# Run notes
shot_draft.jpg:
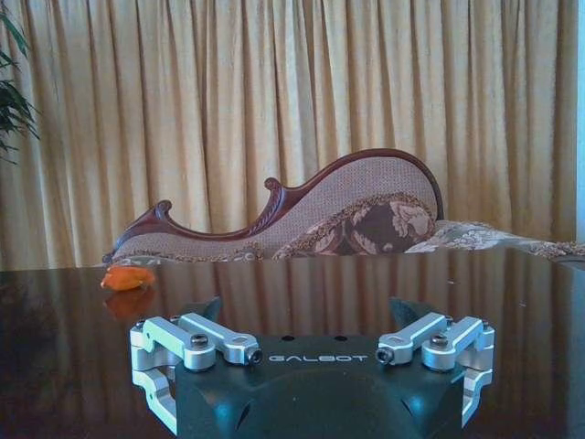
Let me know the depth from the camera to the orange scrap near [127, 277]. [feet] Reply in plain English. The distance from the camera to the orange scrap near [127, 277] is 1.5 feet.
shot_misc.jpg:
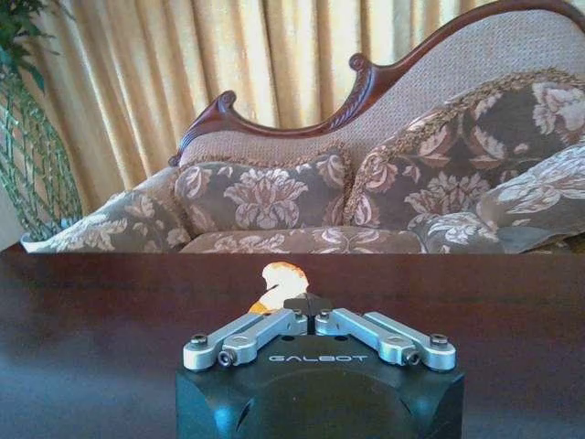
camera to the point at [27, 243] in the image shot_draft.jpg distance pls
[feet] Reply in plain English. The depth of the point at [27, 243] in the image shot_draft.jpg is 8.0 feet.
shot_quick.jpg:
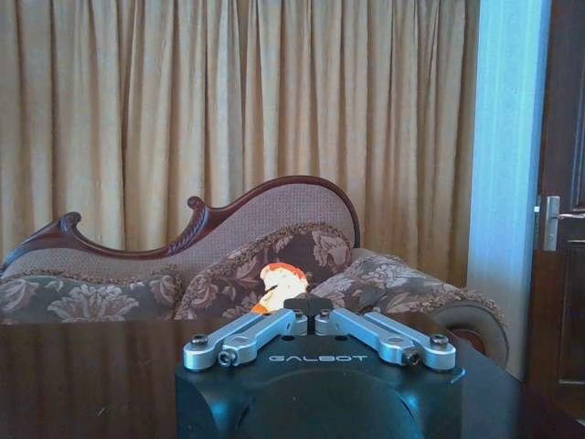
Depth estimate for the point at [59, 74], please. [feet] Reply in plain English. Seen from the camera, the point at [59, 74] lies at a depth of 6.7 feet.
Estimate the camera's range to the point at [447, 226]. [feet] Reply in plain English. The estimated depth of the point at [447, 226] from the camera is 8.1 feet.
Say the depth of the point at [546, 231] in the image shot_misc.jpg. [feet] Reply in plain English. The point at [546, 231] in the image shot_misc.jpg sits 2.7 feet from the camera.
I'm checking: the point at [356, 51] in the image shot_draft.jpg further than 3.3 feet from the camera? yes
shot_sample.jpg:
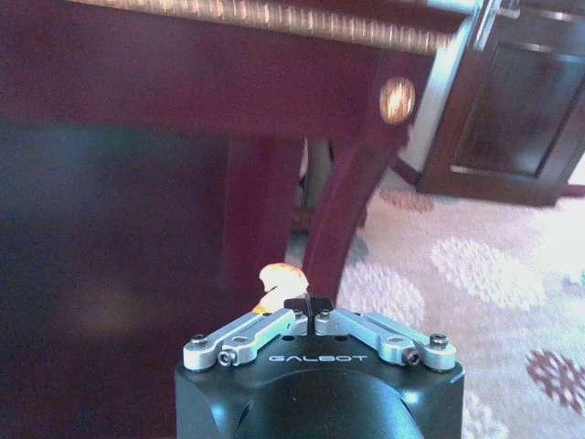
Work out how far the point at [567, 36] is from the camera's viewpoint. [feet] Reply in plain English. From the viewpoint of this photo, the point at [567, 36] is 5.1 feet away.
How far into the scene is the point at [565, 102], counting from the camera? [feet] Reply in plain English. The point at [565, 102] has a depth from the camera of 5.6 feet.
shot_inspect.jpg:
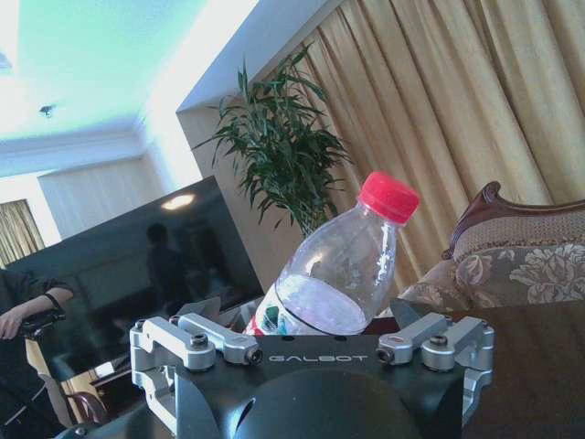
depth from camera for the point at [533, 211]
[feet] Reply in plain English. The point at [533, 211] has a depth from the camera of 5.1 feet.
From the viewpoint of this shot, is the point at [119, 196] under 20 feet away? yes
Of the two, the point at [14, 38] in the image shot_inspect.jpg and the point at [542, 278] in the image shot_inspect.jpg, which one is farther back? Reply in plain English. Between the point at [14, 38] in the image shot_inspect.jpg and the point at [542, 278] in the image shot_inspect.jpg, the one lying at greater depth is the point at [14, 38] in the image shot_inspect.jpg.
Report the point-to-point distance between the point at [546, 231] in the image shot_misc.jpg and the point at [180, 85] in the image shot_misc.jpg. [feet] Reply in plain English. As the crow flies, the point at [546, 231] in the image shot_misc.jpg to the point at [180, 85] in the image shot_misc.jpg is 6.4 feet.
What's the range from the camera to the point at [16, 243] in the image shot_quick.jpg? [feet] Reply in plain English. The point at [16, 243] in the image shot_quick.jpg is at a depth of 6.8 feet.
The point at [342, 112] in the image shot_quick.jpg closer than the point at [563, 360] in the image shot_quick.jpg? no
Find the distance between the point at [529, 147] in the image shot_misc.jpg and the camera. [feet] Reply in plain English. The estimated depth of the point at [529, 147] in the image shot_misc.jpg from the camera is 3.5 feet.
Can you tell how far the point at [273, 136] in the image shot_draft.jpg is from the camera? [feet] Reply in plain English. From the lens, the point at [273, 136] in the image shot_draft.jpg is about 7.3 feet away.
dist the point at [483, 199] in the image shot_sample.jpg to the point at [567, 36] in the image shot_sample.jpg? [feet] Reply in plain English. Going straight from the point at [483, 199] in the image shot_sample.jpg to the point at [567, 36] in the image shot_sample.jpg covers 2.7 feet.
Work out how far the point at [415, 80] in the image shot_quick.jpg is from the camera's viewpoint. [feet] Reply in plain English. The range from the camera to the point at [415, 80] in the image shot_quick.jpg is 7.7 feet.
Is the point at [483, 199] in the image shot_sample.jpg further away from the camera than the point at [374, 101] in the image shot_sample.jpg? yes
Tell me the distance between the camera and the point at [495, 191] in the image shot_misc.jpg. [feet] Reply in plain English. The point at [495, 191] in the image shot_misc.jpg sits 3.4 feet from the camera.
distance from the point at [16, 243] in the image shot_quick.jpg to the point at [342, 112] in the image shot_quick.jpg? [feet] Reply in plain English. Measured point to point, the point at [16, 243] in the image shot_quick.jpg and the point at [342, 112] in the image shot_quick.jpg are 7.0 feet apart.
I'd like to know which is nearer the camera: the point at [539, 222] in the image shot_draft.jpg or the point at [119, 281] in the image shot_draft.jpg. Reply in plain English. From the camera's viewpoint, the closer of the point at [539, 222] in the image shot_draft.jpg and the point at [119, 281] in the image shot_draft.jpg is the point at [119, 281] in the image shot_draft.jpg.
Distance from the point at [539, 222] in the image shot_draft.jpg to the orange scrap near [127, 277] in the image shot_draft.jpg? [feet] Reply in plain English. Measured in 3D, the distance from the orange scrap near [127, 277] in the image shot_draft.jpg to the point at [539, 222] in the image shot_draft.jpg is 8.2 feet.
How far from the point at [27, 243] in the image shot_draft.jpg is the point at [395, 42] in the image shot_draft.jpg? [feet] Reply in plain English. The segment joining the point at [395, 42] in the image shot_draft.jpg and the point at [27, 243] in the image shot_draft.jpg has a length of 9.0 feet.
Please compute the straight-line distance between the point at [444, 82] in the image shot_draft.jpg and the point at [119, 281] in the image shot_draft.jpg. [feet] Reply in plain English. Straight-line distance, the point at [444, 82] in the image shot_draft.jpg to the point at [119, 281] in the image shot_draft.jpg: 7.5 feet.
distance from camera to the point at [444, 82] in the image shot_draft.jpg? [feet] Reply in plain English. The point at [444, 82] in the image shot_draft.jpg sits 7.1 feet from the camera.
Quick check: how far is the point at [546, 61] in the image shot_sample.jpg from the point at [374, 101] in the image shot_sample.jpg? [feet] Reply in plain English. A straight line from the point at [546, 61] in the image shot_sample.jpg to the point at [374, 101] in the image shot_sample.jpg would be 5.5 feet long.
